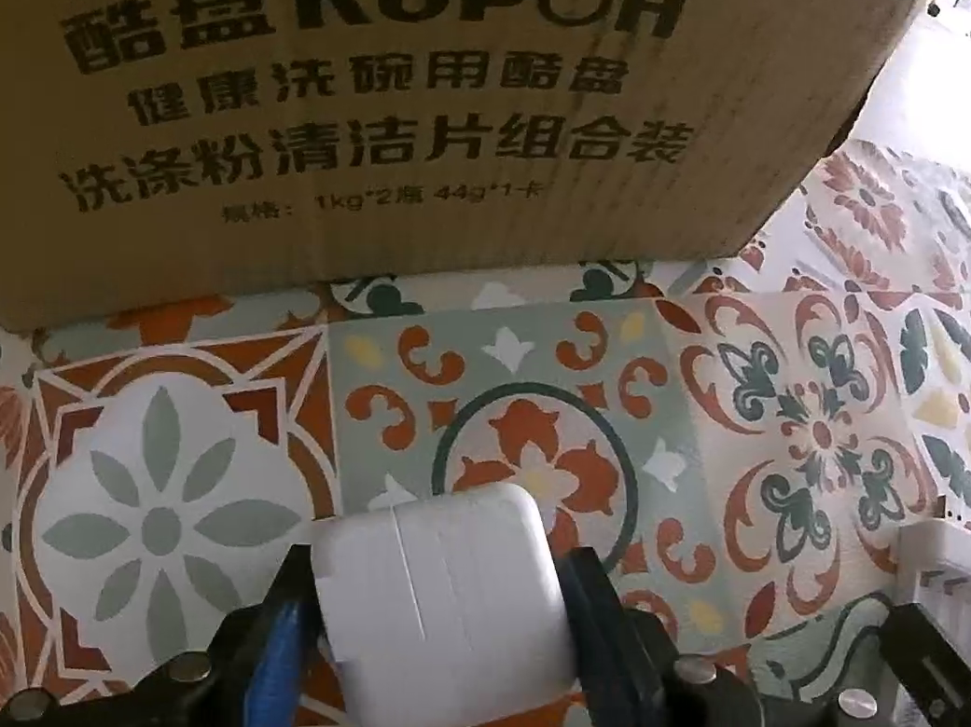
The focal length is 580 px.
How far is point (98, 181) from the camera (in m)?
0.094
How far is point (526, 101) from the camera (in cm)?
9.6
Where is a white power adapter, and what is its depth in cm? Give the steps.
Position in the image: (439, 596)
Edge pixels: (327, 640), (559, 585)
Size in pixels = sqrt((559 - 327)**2 + (640 - 585)**2) = 238 px
Physical size ~ 4.2 cm
Distance from the camera = focal length * physical size / size in pixels = 580 * 4.2 / 238 = 10.2 cm
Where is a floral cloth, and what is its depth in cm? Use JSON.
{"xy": [56, 513], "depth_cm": 12.5}
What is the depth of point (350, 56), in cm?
8.1
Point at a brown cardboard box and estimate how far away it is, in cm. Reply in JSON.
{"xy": [129, 46], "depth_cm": 6.7}
